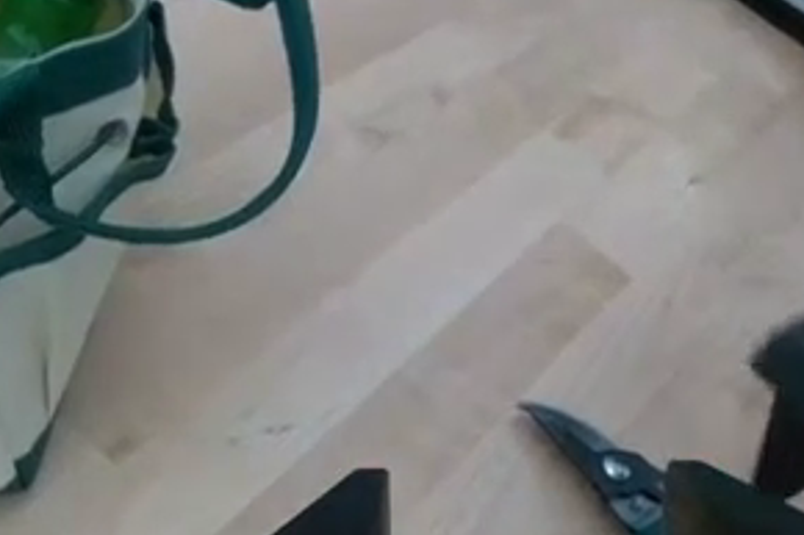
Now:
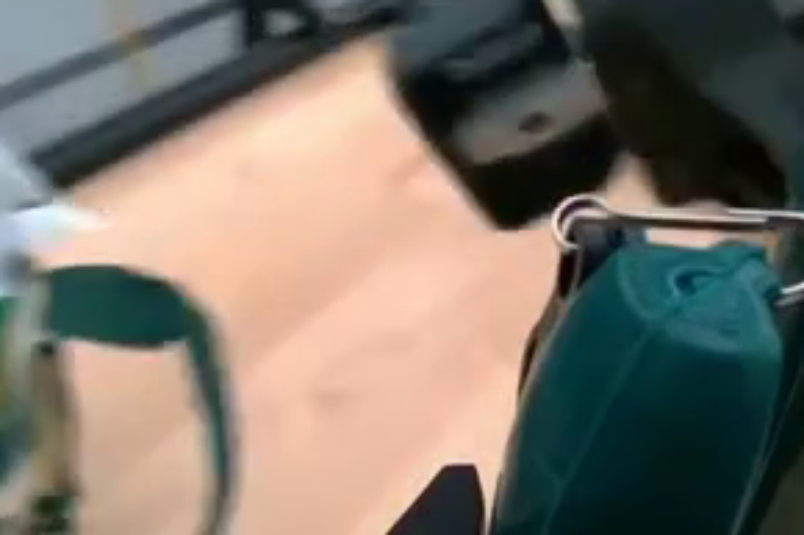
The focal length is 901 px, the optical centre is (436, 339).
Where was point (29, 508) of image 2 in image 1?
[137, 128]
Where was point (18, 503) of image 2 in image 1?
[134, 117]
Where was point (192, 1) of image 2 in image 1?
out of view
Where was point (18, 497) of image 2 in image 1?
[134, 113]
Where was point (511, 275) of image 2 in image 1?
[557, 57]
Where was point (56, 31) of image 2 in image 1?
out of view
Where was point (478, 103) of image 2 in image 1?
moved
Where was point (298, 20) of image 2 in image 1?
out of view
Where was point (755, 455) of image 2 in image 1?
on the gripper
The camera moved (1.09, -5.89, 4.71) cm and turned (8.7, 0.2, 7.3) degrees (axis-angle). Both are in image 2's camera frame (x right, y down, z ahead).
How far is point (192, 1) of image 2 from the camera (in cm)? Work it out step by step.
Match in image 1: out of view, so can't triangulate
Depth ≈ 232.4 cm
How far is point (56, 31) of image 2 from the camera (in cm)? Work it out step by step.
Match in image 1: out of view, so can't triangulate
Depth ≈ 210.6 cm
